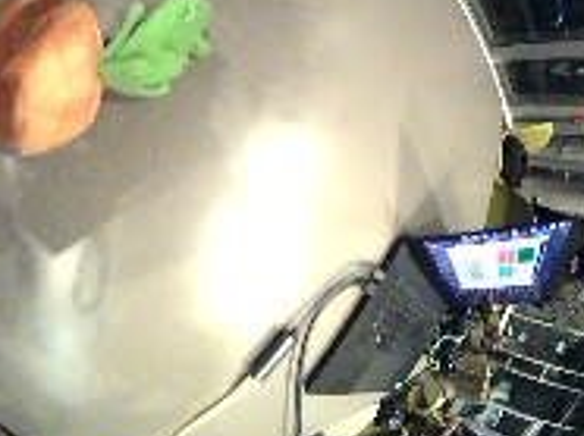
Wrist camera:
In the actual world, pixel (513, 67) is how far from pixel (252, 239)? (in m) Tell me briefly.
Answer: A straight line from pixel (513, 67) to pixel (252, 239) would be 3.979 meters long.
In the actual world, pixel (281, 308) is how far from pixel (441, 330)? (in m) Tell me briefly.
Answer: A straight line from pixel (281, 308) to pixel (441, 330) would be 0.526 meters long.
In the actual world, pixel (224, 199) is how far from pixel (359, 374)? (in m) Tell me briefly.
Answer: A straight line from pixel (224, 199) to pixel (359, 374) would be 0.339 meters long.
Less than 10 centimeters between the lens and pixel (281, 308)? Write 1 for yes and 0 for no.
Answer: 0
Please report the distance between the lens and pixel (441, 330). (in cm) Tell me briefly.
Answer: From where the picture was taken, pixel (441, 330) is about 51.6 centimeters away.
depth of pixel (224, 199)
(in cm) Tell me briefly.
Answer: From the lens, pixel (224, 199) is about 18.3 centimeters away.
